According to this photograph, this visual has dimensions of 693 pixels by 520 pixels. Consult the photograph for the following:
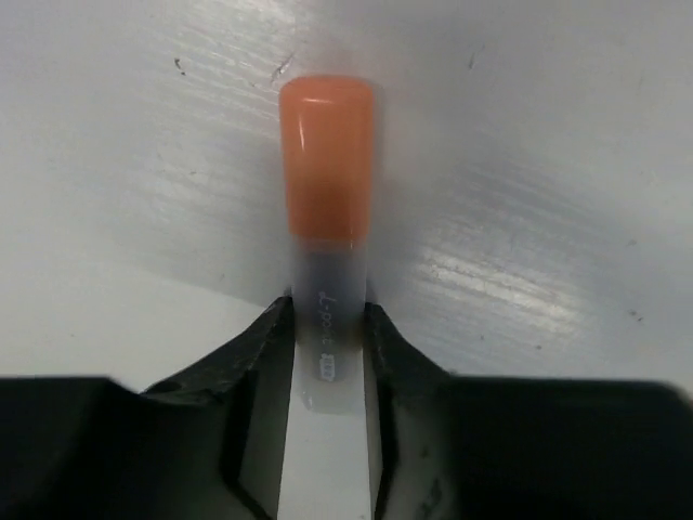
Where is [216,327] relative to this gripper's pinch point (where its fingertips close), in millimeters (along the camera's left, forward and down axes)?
(42, 8, 7)

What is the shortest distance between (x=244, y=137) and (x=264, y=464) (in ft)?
0.285

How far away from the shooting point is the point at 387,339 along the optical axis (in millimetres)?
106

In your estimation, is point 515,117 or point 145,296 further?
point 145,296

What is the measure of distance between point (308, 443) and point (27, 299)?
4.90 inches

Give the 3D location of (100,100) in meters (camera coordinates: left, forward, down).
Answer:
(0.070, 0.119, -0.046)

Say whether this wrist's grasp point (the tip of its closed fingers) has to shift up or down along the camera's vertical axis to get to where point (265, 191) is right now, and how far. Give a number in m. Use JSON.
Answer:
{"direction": "up", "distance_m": 0.039}

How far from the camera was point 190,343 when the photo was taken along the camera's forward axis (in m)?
0.162

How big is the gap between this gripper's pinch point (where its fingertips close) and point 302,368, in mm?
23

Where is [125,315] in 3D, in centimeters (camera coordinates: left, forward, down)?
(8.2, 15.6, 1.9)

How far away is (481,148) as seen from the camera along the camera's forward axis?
0.403 feet

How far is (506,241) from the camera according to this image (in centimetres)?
13.7

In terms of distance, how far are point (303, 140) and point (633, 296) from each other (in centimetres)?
12.5

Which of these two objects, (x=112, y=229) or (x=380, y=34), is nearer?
(x=380, y=34)

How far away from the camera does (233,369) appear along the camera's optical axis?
0.278 feet

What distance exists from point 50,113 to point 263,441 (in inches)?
4.33

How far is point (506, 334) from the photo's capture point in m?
0.155

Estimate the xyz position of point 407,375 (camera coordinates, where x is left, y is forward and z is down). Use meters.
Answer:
(-0.012, 0.082, 0.022)

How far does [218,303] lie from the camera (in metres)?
0.152

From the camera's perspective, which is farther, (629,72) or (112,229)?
(112,229)

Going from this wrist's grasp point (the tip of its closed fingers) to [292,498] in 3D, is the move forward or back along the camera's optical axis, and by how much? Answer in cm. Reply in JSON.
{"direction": "forward", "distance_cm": 5.9}

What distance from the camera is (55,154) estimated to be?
0.127 metres

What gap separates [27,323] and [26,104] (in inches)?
3.29

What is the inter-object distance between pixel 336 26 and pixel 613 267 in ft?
0.378

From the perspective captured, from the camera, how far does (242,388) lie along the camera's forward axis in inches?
2.96
